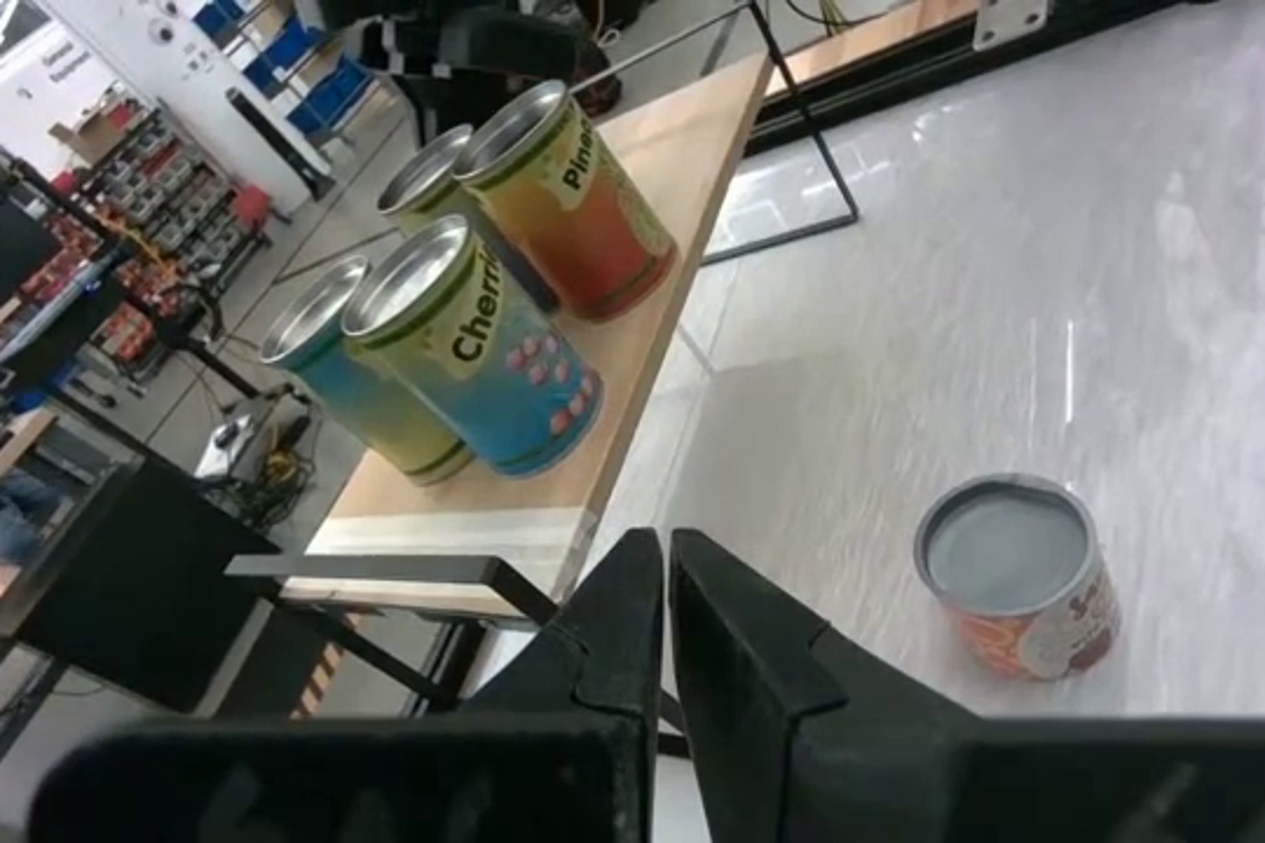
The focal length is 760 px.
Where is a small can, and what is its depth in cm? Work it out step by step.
Pixel: (1013, 570)
Opposite edges: (964, 484), (1085, 666)
Span in the image = sqrt((1085 - 964)^2 + (666 - 484)^2) = 219 px
True span ≈ 8.2 cm
Depth = focal length * true span / span in the image = 760 * 8.2 / 219 = 28.5 cm
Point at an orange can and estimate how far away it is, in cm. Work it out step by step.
Pixel: (544, 176)
Opposite edges: (497, 116), (642, 297)
Span in the image = sqrt((642 - 497)^2 + (297 - 116)^2) = 232 px
True span ≈ 10.9 cm
Depth = focal length * true span / span in the image = 760 * 10.9 / 232 = 35.7 cm
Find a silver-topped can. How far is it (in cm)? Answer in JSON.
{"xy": [366, 399], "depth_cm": 34.9}
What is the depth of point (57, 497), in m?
2.88
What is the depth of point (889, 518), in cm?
39.1
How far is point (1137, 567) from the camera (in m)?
0.31
